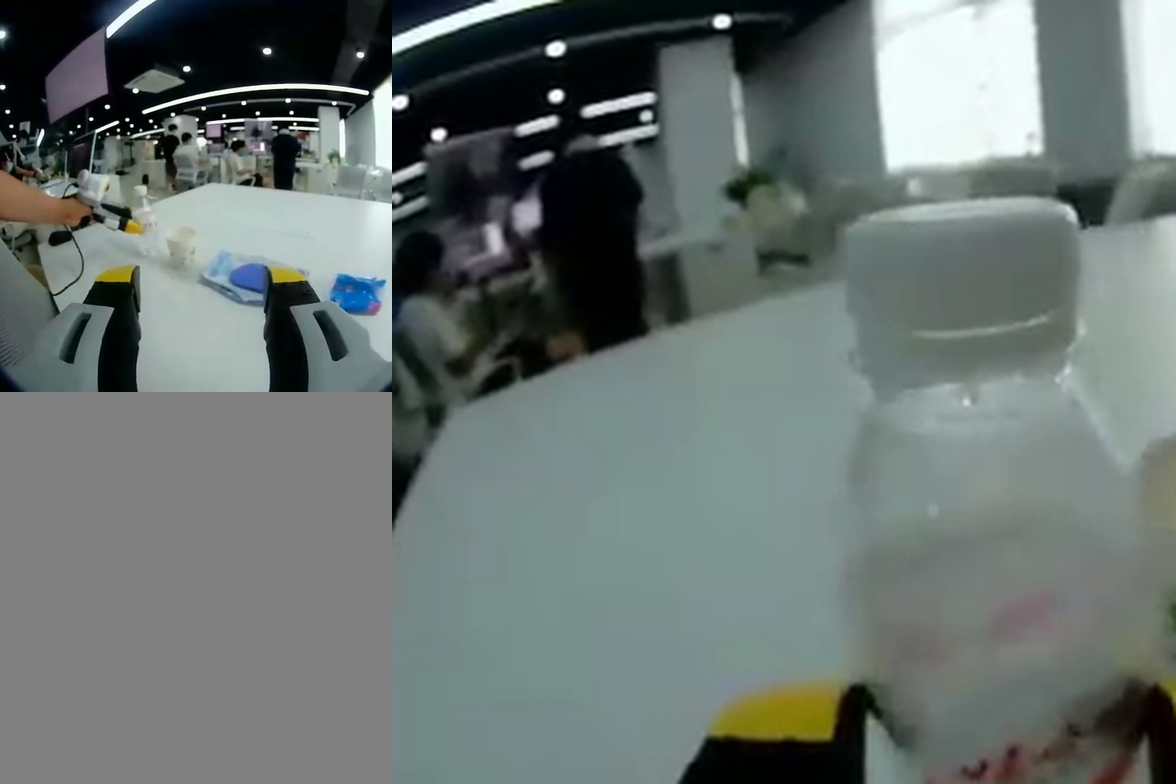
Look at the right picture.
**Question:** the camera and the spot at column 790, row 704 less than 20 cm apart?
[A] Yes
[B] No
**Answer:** [A] Yes

